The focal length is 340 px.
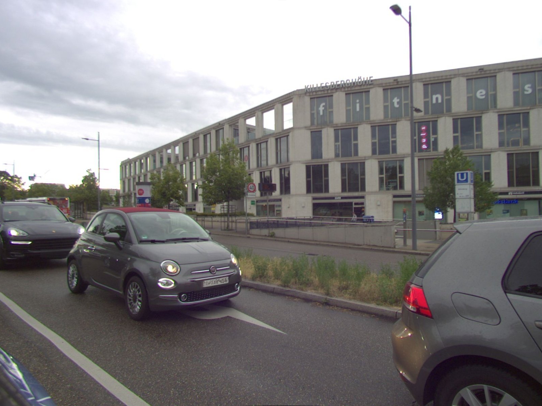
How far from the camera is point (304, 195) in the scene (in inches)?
1581

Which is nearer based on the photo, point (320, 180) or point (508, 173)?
point (508, 173)

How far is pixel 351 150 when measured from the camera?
3860 centimetres

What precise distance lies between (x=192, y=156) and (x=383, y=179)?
116 ft

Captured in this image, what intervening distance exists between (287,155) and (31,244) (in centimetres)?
3552

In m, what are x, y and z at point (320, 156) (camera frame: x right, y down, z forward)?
(6.47, -5.80, 43.37)

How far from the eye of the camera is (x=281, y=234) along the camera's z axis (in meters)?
19.3

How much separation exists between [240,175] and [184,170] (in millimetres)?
45586

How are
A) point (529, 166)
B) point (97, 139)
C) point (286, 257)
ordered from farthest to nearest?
point (97, 139)
point (529, 166)
point (286, 257)

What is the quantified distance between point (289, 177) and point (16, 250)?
34.7 m

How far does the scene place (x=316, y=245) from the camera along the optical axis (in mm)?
16596

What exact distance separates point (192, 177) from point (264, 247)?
49.8 m

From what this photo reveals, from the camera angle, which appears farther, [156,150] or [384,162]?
[156,150]

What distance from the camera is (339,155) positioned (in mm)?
39192

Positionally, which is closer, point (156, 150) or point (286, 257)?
point (286, 257)

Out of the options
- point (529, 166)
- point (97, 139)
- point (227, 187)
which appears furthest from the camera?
point (97, 139)

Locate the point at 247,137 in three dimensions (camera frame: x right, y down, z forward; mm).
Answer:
(-3682, -10021, 53350)

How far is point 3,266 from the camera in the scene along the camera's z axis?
846 cm

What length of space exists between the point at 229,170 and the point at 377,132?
2086 centimetres

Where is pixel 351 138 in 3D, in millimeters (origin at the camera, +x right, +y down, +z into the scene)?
(9382, -7238, 38674)

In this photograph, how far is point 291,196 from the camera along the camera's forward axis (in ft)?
135

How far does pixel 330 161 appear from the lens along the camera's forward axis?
128 feet

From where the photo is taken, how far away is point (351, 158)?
126ft
